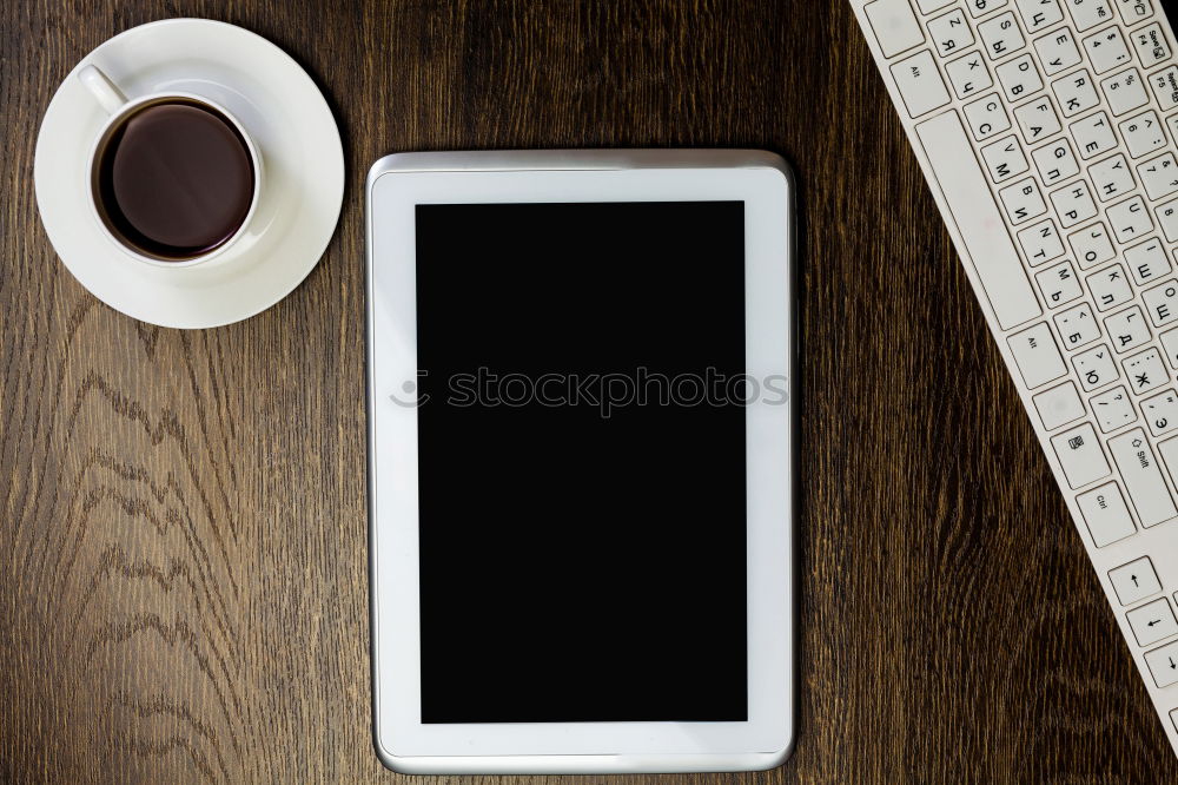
What distance is there between the white saucer @ column 283, row 184 and the white tablet @ column 583, row 461? 0.168 m
how far away is the white tablet @ column 583, row 461 from the camera in this shot 0.405 m
Estimate the real-world distance between the white coffee cup @ column 116, row 124 and the keyboard key @ column 978, row 221. 0.347 m
How far back from the lens is the keyboard key @ column 978, row 221? 0.404 m
How far is the white saucer @ column 283, row 184 from where the picture was taken? 0.397 m
Give me the depth of the white coffee cup @ column 116, row 124. 0.371 m
So how far away from us is the point at column 145, row 408 in this picture? 0.414 m
If I'm looking through this camera, how far away is the point at column 664, row 516? 0.405 m
